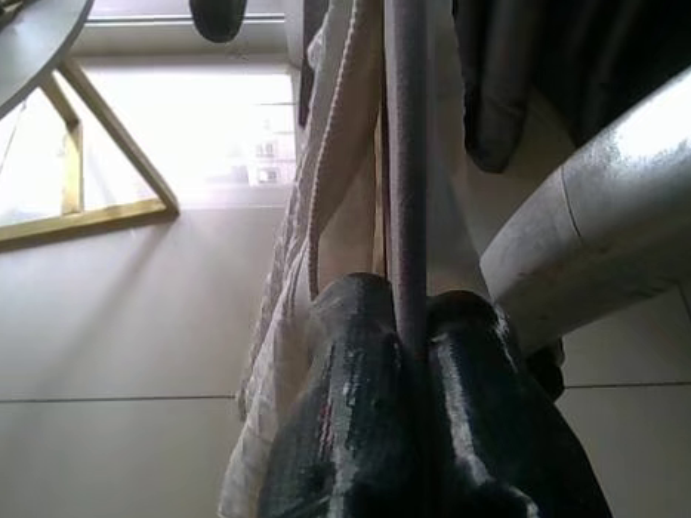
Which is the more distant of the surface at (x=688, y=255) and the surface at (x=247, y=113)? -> the surface at (x=247, y=113)
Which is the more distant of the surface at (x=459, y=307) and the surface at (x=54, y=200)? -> the surface at (x=54, y=200)
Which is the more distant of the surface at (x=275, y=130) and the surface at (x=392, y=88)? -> the surface at (x=275, y=130)
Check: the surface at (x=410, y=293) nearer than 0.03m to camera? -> no
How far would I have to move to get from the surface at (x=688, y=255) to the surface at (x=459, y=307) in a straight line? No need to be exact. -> 0.32m
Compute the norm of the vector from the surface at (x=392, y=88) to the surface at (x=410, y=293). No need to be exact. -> 0.03m
